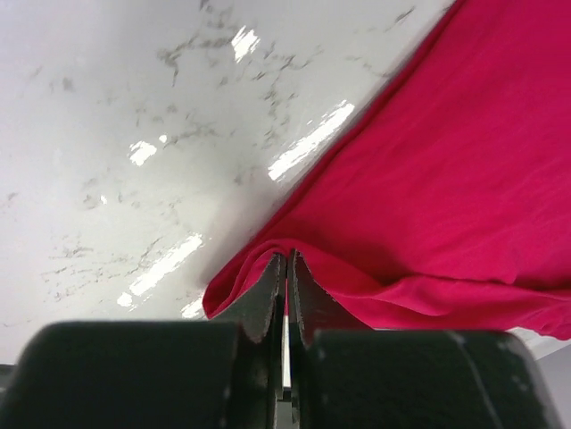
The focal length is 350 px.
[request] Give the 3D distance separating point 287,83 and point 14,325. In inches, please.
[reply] 6.9 inches.
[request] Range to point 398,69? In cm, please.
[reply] 13.0 centimetres.
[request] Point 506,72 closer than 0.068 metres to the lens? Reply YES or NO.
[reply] NO.
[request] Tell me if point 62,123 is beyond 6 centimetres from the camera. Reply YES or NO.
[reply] YES.
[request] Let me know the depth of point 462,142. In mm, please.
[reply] 165 millimetres.
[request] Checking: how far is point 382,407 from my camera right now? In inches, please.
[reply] 1.2 inches.
